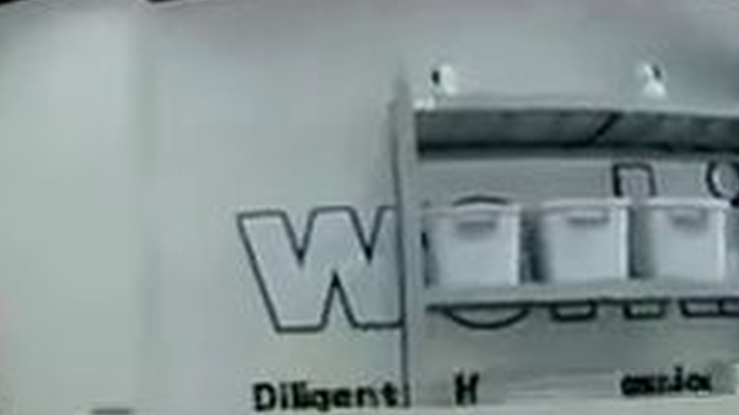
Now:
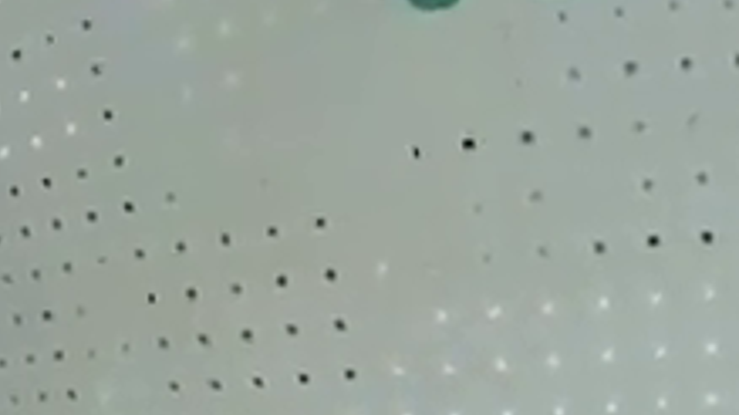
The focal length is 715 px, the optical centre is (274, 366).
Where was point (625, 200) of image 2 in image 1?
out of view
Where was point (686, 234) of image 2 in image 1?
out of view
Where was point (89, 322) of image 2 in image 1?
out of view
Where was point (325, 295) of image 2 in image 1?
out of view
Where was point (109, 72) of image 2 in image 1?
out of view
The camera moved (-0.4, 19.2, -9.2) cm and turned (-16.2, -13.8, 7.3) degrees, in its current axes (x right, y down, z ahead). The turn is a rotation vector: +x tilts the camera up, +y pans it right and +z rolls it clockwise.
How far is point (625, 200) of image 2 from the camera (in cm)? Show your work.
In image 1: out of view, so can't triangulate
Depth: about 28.0 cm
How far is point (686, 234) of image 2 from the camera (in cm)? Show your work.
In image 1: out of view, so can't triangulate
Depth: about 27.5 cm
